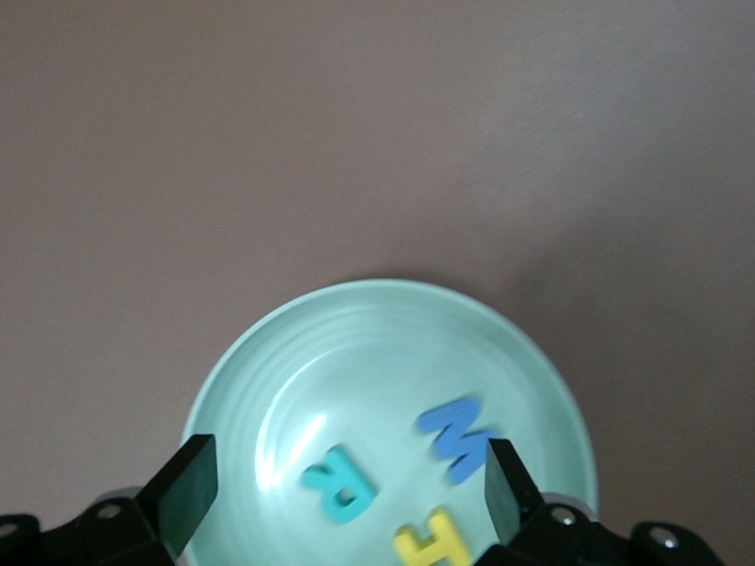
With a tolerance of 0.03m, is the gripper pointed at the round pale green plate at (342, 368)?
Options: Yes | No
Yes
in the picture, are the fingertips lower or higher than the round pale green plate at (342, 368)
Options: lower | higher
lower
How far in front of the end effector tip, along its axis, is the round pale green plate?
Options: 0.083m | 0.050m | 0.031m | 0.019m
0.083m
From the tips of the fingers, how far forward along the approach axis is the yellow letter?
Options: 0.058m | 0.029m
0.058m
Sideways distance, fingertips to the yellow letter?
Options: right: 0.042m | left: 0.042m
right: 0.042m
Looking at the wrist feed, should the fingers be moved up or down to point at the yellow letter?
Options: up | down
down
